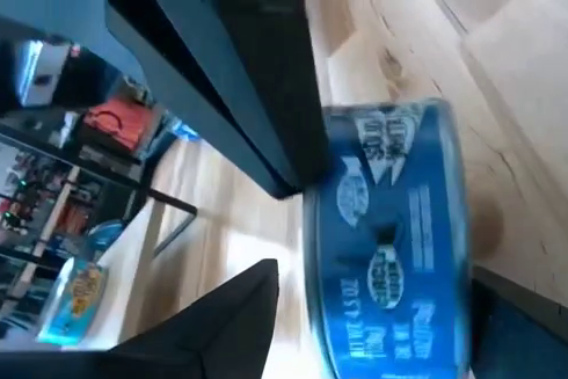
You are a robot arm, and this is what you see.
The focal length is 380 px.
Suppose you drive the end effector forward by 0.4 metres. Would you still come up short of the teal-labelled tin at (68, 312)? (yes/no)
no
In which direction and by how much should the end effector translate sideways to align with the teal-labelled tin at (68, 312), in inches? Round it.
10 to the left
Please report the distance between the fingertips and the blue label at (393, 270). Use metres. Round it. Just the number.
0.03
